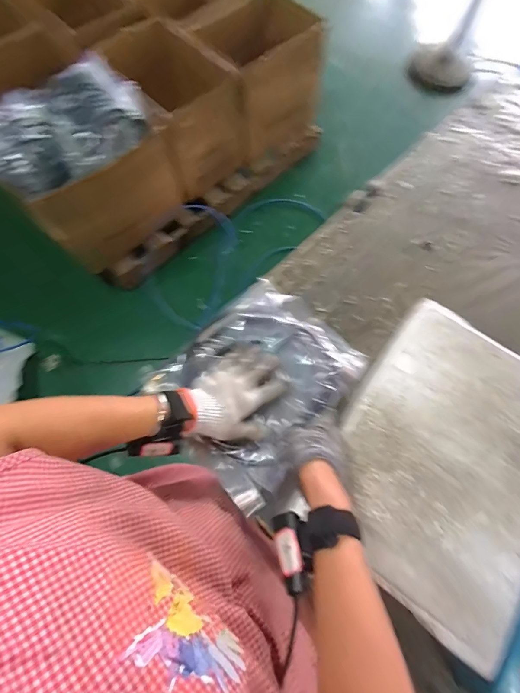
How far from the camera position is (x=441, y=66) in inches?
78.87

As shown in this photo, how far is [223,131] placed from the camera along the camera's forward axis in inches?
51.45

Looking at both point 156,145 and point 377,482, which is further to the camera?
point 156,145

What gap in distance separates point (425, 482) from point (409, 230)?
478 millimetres

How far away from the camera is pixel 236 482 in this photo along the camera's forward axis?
1.616ft

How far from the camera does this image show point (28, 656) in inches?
6.87

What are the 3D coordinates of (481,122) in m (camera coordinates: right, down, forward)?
(0.554, -0.561, 0.804)

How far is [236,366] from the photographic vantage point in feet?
1.747

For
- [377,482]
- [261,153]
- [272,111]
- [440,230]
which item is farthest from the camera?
[261,153]

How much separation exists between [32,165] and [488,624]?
1441 millimetres

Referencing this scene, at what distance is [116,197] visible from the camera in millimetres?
1118

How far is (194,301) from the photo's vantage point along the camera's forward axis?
142.3 centimetres

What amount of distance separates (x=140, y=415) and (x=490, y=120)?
3.456ft

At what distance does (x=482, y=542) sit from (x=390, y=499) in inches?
4.94

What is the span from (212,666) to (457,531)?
1.200 feet

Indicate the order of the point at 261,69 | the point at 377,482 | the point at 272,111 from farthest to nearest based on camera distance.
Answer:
the point at 272,111 → the point at 261,69 → the point at 377,482

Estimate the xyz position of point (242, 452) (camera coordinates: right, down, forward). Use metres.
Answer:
(-0.024, 0.150, 0.483)

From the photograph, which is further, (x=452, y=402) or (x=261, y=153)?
(x=261, y=153)

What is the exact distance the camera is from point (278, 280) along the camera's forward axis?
2.061 ft

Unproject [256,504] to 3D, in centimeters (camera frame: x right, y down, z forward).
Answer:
(-0.4, 22.4, 48.8)

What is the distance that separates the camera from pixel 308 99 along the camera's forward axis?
5.047 feet

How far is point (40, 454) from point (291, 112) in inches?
70.34
